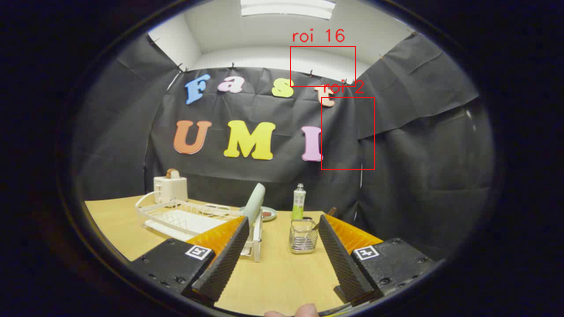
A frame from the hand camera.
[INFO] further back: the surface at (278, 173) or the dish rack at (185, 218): the surface at (278, 173)
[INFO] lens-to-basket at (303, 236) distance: 323 millimeters
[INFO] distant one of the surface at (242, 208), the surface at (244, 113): the surface at (244, 113)
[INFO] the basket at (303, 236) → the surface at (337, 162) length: 867 millimeters
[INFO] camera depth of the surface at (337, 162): 1079 millimeters
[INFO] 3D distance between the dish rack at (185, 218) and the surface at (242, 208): 379 millimeters
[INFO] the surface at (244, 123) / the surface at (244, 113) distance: 107 millimeters
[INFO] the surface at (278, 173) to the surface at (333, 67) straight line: 1670 millimeters
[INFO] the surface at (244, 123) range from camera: 1007 millimeters
